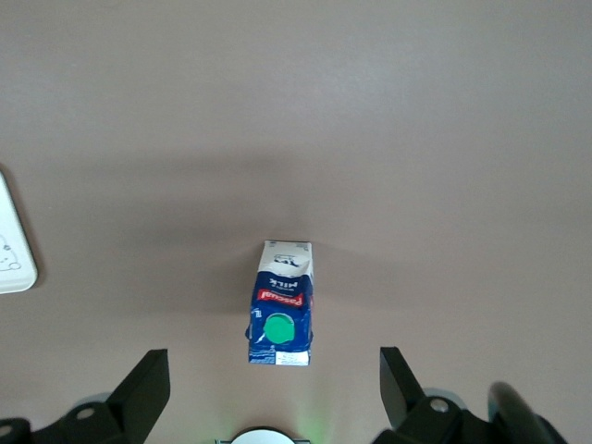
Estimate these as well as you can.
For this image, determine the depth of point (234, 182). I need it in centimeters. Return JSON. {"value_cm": 55.9}
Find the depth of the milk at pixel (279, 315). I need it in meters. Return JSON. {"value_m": 0.403}
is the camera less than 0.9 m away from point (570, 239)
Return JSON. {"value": true}
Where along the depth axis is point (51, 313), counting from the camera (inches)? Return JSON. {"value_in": 24.6}
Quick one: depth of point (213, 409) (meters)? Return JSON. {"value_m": 0.689}
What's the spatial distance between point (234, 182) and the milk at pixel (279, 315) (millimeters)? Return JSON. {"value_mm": 242}
